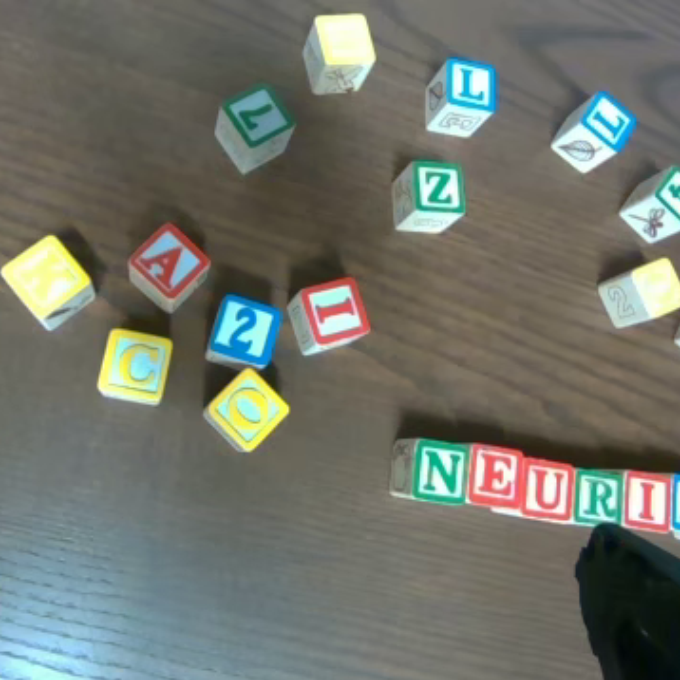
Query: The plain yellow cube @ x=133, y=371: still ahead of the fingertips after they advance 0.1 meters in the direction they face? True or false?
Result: true
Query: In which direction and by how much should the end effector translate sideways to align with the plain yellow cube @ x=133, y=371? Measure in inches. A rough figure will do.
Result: 3 inches to the left
